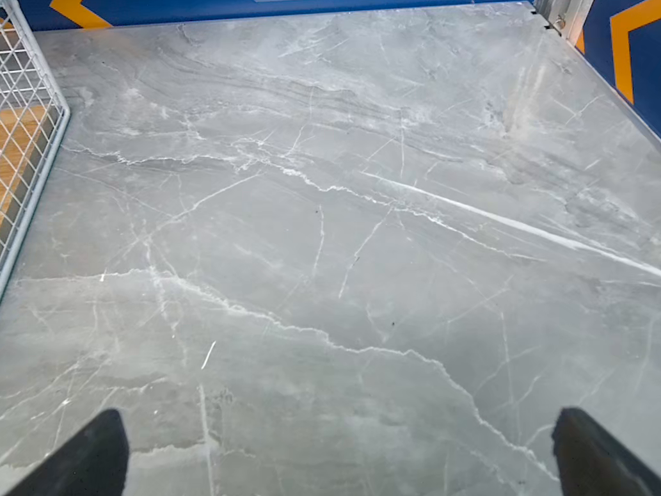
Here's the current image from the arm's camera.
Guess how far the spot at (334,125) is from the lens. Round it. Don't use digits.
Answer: twenty-eight centimetres
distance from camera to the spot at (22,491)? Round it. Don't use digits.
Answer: eight centimetres
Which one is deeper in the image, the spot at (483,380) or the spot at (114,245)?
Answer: the spot at (114,245)
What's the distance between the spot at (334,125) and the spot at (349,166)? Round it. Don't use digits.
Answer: four centimetres
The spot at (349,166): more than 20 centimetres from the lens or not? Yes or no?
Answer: yes
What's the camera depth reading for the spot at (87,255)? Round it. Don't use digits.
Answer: twenty-three centimetres
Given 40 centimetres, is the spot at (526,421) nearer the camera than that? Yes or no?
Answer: yes
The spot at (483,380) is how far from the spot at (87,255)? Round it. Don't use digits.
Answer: twenty centimetres
